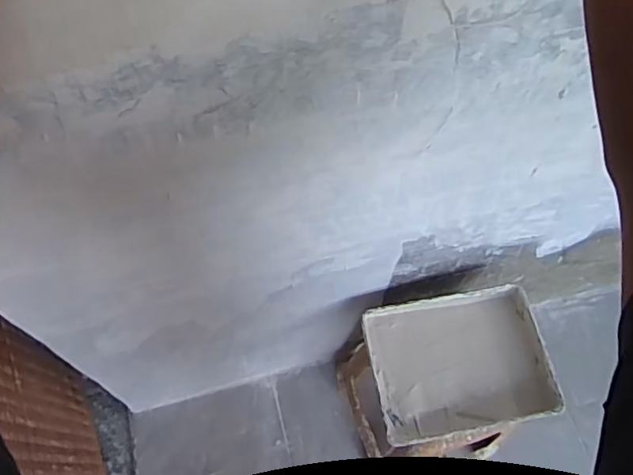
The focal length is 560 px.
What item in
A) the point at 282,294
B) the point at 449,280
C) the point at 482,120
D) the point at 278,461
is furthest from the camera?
the point at 278,461

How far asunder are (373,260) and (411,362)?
0.24 m

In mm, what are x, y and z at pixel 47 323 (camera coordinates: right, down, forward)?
(-445, 142, 916)

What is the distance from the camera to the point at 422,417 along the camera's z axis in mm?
1080

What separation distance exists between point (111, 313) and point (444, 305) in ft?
2.17

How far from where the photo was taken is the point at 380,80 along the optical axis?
0.60 meters

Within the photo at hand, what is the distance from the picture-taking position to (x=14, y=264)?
0.73 metres

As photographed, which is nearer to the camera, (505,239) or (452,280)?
(505,239)

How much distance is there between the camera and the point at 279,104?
0.60 meters

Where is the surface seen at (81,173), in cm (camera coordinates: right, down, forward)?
(-25.6, -7.0, 60.6)

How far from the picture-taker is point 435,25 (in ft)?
1.81

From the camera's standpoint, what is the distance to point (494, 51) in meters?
0.61

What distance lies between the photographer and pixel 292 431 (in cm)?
149.7

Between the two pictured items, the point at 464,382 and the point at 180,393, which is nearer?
the point at 464,382

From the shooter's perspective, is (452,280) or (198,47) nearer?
(198,47)

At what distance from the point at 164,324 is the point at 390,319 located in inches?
17.96

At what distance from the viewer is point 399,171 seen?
0.78m

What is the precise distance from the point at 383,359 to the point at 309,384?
48.7cm

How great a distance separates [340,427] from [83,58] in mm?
1268

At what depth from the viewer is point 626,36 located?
0.29 m

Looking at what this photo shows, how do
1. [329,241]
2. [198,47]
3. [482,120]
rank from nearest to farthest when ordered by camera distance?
1. [198,47]
2. [482,120]
3. [329,241]

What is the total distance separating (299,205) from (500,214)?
415 mm

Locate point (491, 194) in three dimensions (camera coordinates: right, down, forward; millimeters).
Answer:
(295, -72, 936)
